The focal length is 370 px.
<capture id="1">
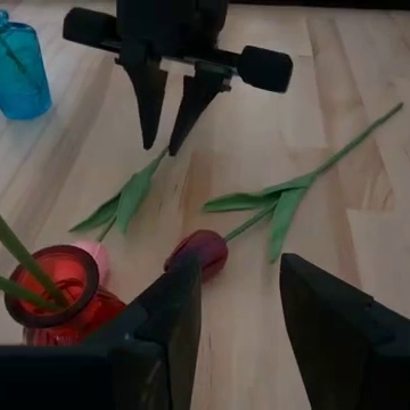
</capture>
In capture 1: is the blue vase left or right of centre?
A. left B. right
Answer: A.
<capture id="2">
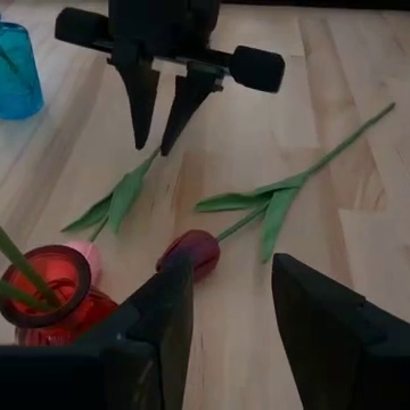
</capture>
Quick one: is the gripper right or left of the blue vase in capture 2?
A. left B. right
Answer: B.
